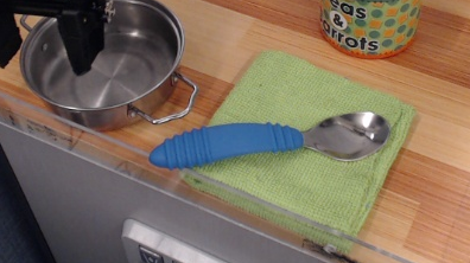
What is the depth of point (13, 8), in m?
0.418
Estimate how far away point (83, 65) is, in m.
0.423
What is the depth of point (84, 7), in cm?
40.3
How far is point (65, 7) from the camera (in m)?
0.399
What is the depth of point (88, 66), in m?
0.425
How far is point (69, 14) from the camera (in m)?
0.397
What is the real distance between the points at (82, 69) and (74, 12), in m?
0.044
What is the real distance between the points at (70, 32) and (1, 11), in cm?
4.9
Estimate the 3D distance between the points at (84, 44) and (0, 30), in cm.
6.5
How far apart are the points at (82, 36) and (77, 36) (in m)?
0.003
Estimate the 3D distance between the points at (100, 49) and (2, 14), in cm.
6.2
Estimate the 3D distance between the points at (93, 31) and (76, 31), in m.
0.031
